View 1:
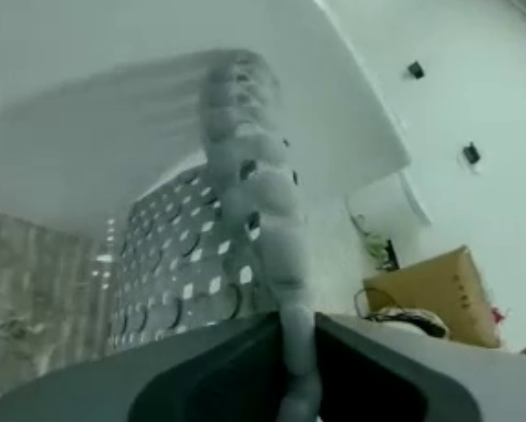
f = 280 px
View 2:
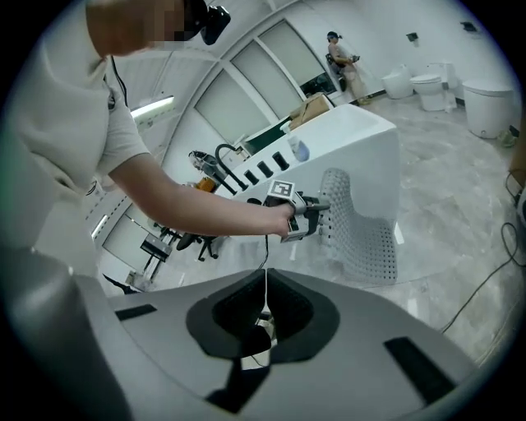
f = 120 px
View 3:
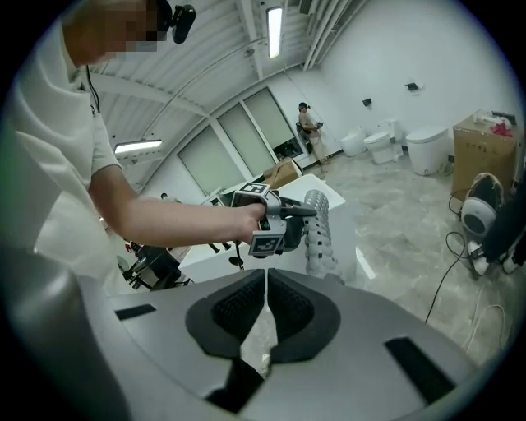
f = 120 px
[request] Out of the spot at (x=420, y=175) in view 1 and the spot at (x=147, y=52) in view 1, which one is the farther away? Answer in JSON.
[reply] {"result": "spot at (x=420, y=175) in view 1"}
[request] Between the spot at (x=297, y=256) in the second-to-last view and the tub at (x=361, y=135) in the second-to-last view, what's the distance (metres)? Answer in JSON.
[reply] {"result_m": 0.81}
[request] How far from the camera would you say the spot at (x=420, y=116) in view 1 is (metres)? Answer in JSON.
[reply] {"result_m": 2.21}
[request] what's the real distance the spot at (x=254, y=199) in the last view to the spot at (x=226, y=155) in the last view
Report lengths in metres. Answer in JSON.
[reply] {"result_m": 3.55}
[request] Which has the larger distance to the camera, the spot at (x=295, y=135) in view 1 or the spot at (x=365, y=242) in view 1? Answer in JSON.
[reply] {"result": "spot at (x=365, y=242) in view 1"}
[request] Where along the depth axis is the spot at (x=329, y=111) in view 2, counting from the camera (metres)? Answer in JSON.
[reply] {"result_m": 0.78}
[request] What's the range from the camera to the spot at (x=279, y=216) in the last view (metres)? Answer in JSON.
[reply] {"result_m": 0.24}
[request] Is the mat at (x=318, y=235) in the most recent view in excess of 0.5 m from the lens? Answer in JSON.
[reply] {"result": false}
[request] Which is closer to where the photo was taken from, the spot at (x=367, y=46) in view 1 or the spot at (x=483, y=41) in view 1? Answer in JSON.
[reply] {"result": "spot at (x=483, y=41) in view 1"}
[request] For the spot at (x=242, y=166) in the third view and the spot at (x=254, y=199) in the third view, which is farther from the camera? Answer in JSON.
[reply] {"result": "spot at (x=242, y=166) in the third view"}
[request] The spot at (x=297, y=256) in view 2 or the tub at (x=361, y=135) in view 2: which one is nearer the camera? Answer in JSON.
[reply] {"result": "tub at (x=361, y=135) in view 2"}
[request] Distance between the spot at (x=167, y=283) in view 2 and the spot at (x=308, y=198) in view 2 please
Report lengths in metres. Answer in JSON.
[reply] {"result_m": 3.37}
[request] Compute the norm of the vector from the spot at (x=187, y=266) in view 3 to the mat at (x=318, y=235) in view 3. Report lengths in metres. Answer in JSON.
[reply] {"result_m": 1.14}
